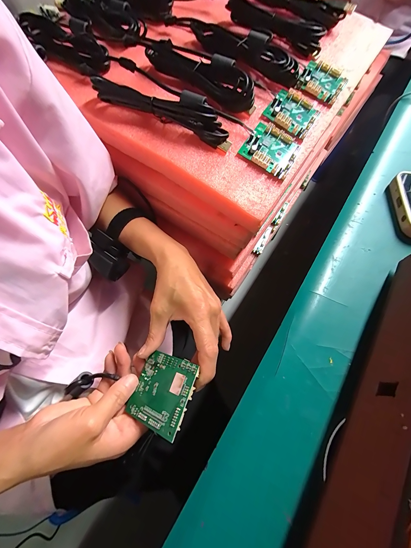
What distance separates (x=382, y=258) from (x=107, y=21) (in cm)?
45.5

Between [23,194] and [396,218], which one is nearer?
[23,194]

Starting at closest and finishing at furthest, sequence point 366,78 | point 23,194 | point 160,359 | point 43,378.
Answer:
point 23,194 < point 160,359 < point 43,378 < point 366,78

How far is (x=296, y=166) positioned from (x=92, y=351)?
32.9cm

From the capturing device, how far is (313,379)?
182 mm

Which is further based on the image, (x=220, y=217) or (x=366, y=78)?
(x=366, y=78)

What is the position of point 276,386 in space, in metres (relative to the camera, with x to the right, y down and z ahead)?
(0.055, 0.086, 0.182)

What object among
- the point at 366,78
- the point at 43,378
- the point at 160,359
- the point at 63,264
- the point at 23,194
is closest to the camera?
the point at 23,194

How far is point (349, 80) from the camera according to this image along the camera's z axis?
12.60 inches

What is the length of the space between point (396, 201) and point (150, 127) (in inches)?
10.97

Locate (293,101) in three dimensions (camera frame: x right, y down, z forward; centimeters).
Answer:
(11.1, -21.7, 29.6)

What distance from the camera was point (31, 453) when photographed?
16.9 cm

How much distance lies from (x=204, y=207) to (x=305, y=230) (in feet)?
3.519

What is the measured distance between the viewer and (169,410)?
0.630 feet

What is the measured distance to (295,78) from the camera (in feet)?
0.990

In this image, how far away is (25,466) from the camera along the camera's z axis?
16.7 cm

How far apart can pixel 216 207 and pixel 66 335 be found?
0.228 metres

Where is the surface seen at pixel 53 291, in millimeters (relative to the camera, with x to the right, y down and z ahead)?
(-122, 14, 189)

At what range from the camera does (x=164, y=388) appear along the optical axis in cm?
20.5

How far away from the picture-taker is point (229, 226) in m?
0.275

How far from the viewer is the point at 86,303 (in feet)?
0.966

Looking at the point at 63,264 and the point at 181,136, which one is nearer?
the point at 63,264

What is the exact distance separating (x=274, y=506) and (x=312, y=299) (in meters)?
0.148
